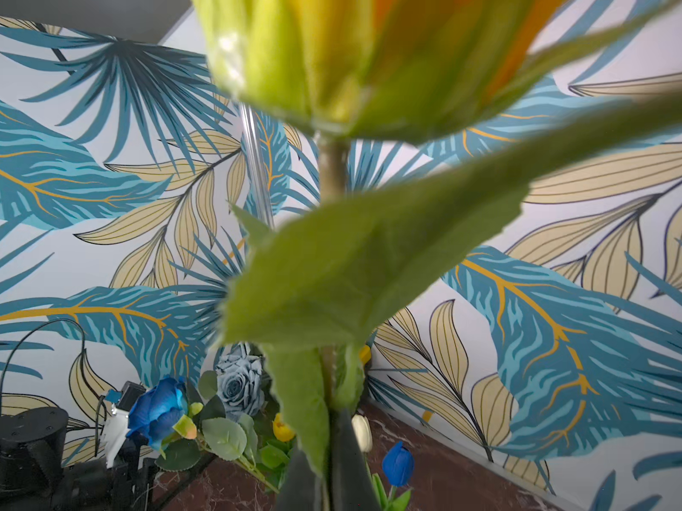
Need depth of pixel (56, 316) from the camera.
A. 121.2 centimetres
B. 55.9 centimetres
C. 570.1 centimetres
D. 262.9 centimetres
B. 55.9 centimetres

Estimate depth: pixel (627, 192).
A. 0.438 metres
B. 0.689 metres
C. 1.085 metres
A. 0.438 metres

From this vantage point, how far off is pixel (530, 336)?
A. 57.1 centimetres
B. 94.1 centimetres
A. 57.1 centimetres

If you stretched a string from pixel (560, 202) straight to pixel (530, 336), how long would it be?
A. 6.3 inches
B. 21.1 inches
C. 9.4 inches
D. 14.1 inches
C. 9.4 inches

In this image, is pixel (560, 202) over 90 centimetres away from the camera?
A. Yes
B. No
B. No

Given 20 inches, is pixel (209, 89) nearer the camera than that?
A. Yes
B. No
B. No

